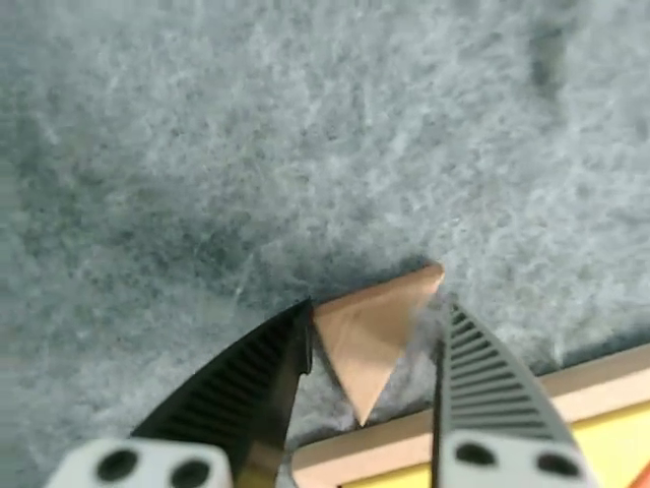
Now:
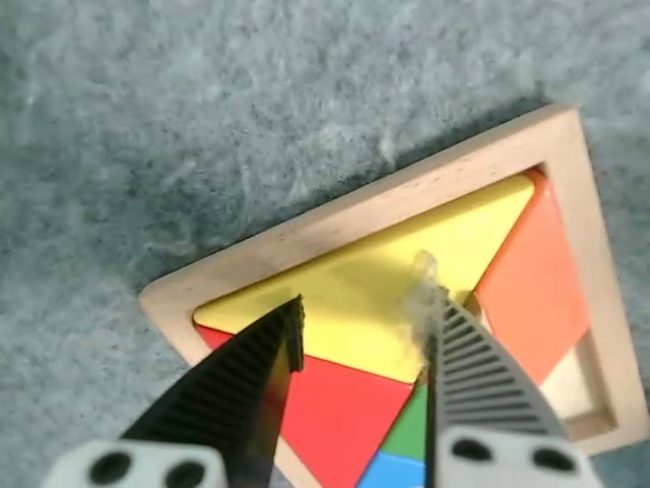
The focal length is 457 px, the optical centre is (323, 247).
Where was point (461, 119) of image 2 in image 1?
[628, 330]
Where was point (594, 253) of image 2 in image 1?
out of view
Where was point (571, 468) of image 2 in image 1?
on the gripper
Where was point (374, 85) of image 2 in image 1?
[552, 297]
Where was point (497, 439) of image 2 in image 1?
on the gripper
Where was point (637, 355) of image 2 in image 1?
out of view
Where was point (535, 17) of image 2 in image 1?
out of view
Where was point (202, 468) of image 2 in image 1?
on the gripper
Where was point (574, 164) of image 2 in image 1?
out of view
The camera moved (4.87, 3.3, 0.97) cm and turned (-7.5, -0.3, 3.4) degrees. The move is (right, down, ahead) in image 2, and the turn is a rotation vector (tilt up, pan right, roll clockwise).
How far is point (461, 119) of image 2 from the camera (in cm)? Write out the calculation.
In image 1: (628, 330)
Lens distortion: small
Corrected for the turn = (628, 330) rotated by (7.5, 0.3, -3.4) degrees = (630, 251)
Parallax in x = 630 − 461 = 169 px
Pixels from centre = 630 − 323 = 307 px
Depth = (focal length × move right − pixels from centre × move ahead) ÷ parallax = (457 × 4.87 − 307 × 0.97) ÷ 169 = (2225.59 − 297.79) ÷ 169 = 1927.8 ÷ 169 = 11.4 cm
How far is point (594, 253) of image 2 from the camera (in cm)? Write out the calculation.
In image 1: out of view, so can't triangulate
Depth ≈ 12.5 cm
